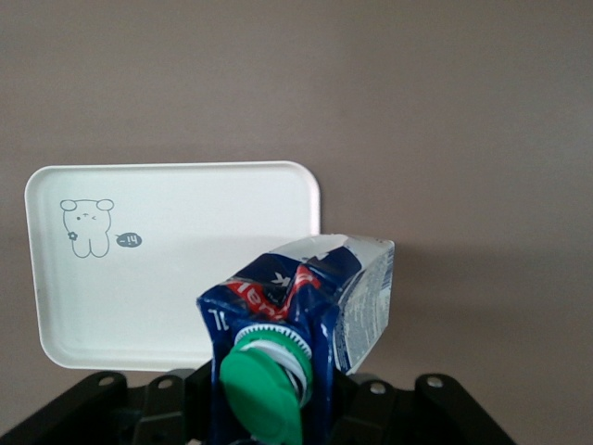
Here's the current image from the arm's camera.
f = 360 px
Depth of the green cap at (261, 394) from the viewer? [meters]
About 0.105 m.

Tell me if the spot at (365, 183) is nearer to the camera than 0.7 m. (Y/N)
Y.

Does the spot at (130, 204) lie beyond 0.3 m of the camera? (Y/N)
Y.

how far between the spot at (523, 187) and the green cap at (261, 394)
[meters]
About 0.343 m.

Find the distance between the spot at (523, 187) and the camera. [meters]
About 0.346 m.

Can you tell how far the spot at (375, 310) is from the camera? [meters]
About 0.218 m.

